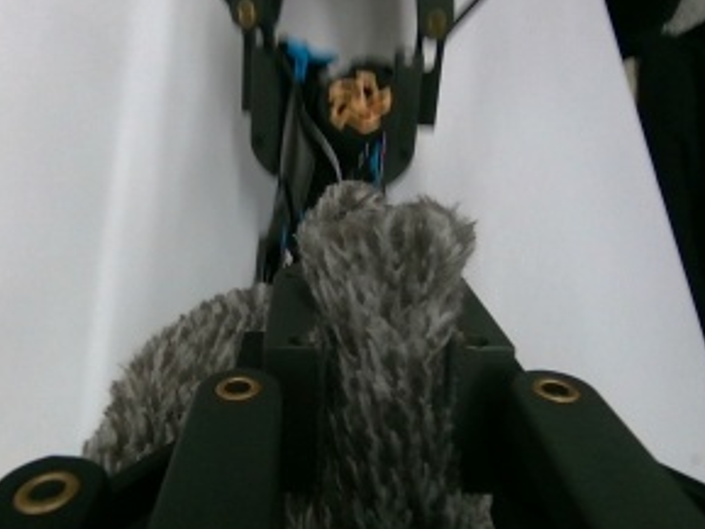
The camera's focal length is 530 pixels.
The grey fleece cloth @ 374,342 lies at roughly 3.1 inches from the camera.
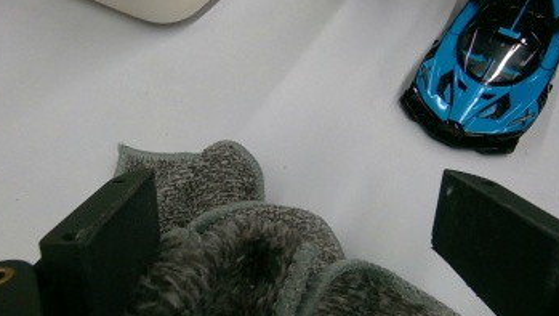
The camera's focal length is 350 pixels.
The surface at 68,66 lies at roughly 9.6 inches from the camera.
